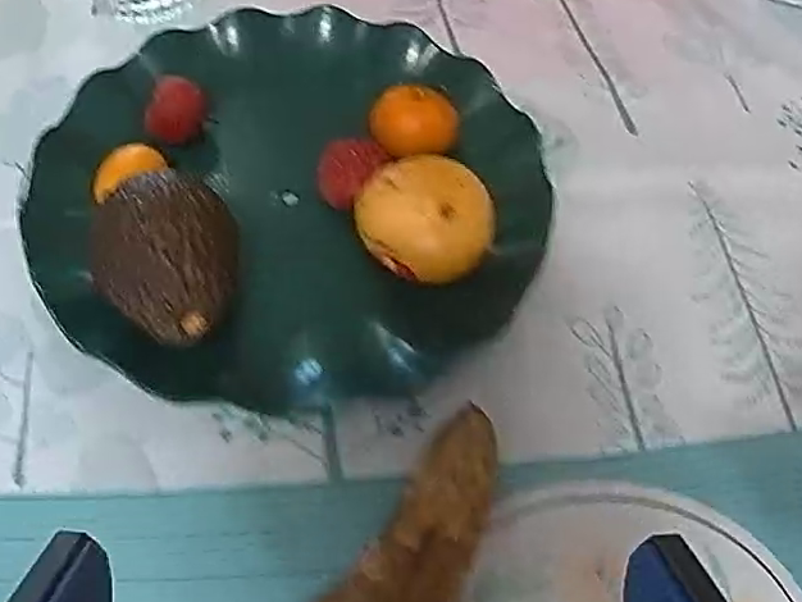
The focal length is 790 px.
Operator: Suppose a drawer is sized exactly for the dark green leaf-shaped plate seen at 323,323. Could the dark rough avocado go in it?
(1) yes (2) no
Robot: 1
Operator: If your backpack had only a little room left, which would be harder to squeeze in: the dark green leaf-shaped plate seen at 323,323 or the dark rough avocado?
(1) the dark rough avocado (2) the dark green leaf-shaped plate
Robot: 2
